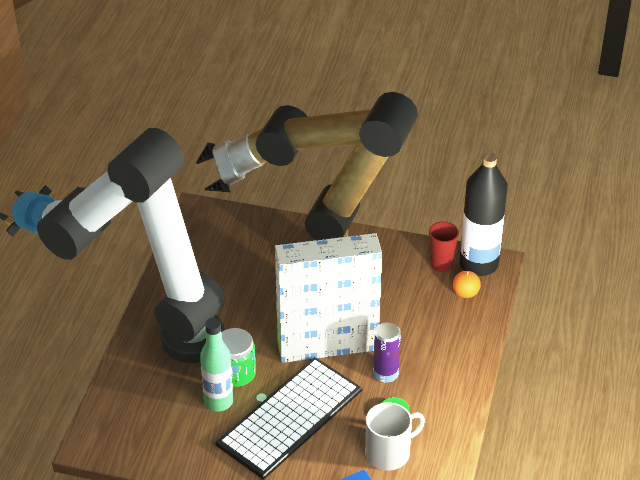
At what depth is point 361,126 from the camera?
9.799 ft

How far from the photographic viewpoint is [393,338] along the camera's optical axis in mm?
3052

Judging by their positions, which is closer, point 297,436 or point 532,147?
point 297,436

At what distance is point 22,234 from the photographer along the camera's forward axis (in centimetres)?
441.2

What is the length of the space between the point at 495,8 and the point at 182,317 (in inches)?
98.31

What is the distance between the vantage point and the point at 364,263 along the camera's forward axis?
3.02 metres

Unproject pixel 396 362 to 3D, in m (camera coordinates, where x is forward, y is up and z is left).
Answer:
(3.106, -0.251, -0.157)

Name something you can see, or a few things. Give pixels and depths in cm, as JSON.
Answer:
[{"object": "cup", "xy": [442, 245], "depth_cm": 330.6}, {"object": "bottle", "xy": [216, 369], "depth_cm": 299.7}]

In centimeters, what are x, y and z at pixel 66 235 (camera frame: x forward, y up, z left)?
(298.8, 0.9, 50.0)

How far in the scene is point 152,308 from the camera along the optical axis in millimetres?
3294

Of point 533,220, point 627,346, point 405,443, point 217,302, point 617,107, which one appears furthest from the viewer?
point 617,107

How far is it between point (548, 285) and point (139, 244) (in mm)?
1177

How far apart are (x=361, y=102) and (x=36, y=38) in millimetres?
1139

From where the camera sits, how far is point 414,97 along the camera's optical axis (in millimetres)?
4869

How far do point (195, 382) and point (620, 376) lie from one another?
1375 millimetres

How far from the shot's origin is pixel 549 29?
513.3 centimetres

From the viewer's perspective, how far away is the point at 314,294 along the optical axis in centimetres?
305.4

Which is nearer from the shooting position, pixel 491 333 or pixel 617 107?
pixel 491 333
